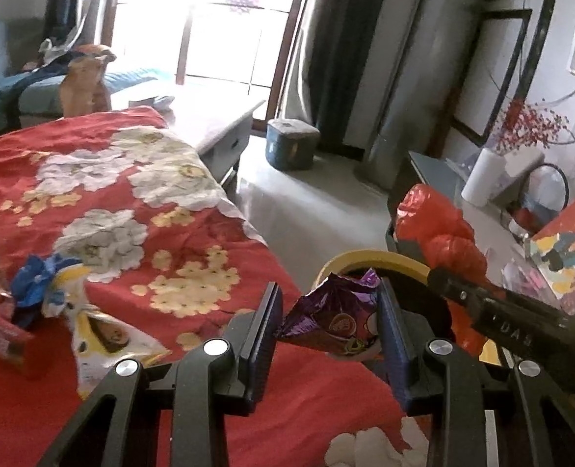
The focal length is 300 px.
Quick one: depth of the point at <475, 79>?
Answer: 131.5 cm
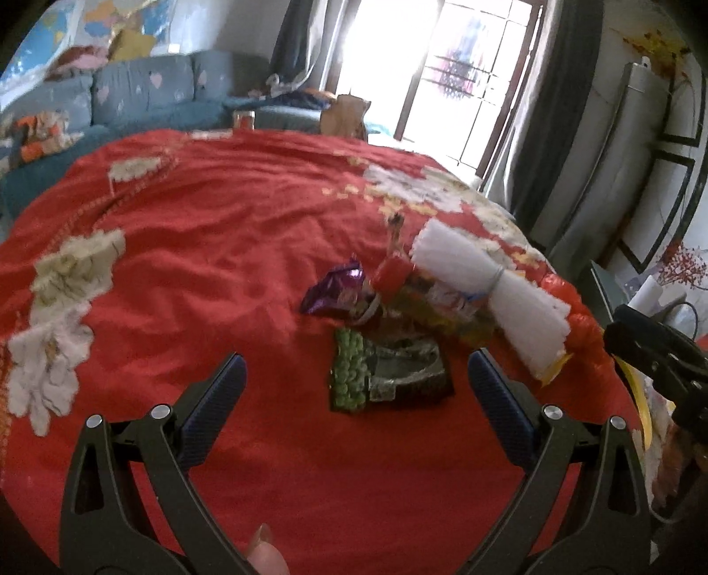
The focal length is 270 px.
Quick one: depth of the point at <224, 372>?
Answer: 9.0 cm
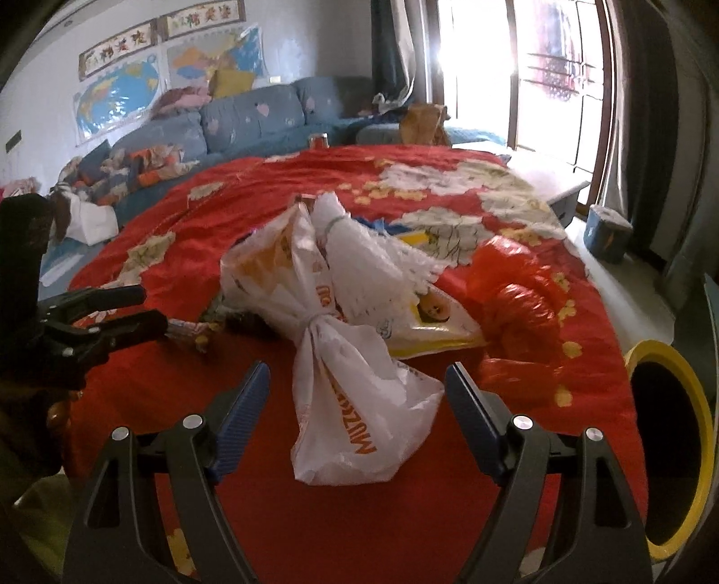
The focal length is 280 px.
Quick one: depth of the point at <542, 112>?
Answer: 143.5 cm
